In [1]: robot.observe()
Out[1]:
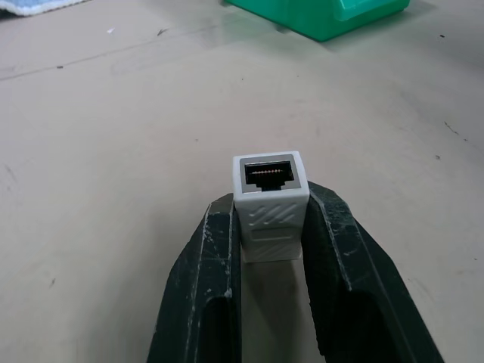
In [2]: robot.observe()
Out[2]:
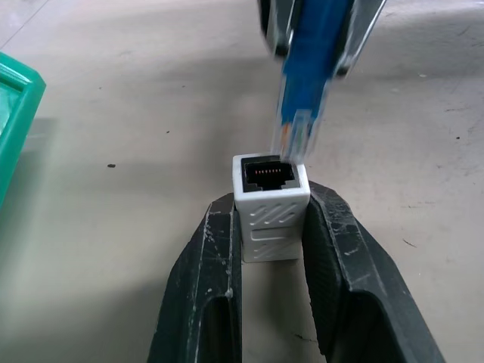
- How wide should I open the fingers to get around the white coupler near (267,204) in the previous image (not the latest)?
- My estimate is 2 centimeters.
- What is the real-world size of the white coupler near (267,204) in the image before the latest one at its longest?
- Maybe 3 centimeters.
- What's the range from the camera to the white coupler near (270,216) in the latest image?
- The white coupler near (270,216) in the latest image sits about 8 centimeters away.
